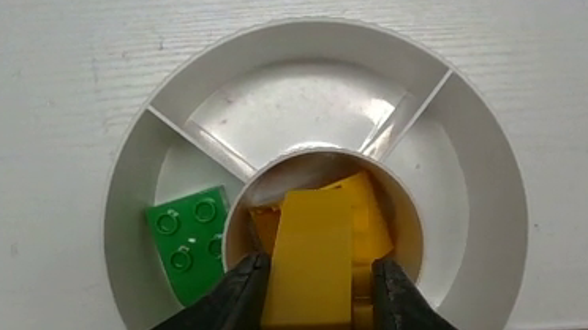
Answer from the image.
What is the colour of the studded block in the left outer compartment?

It is green.

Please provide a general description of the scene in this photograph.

A round, divided container rests on a pale surface with a faint grain, seen from above. Dark gripper fingers at the lower edge of the view are by a block over the central cup, which has further pieces inside it. Another block with round studs lies in one of the outer compartments.

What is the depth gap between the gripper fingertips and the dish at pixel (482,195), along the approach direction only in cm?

8.0

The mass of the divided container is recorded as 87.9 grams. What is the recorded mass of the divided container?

The recorded mass of the divided container is 87.9 grams.

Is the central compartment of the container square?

No, the central compartment is round.

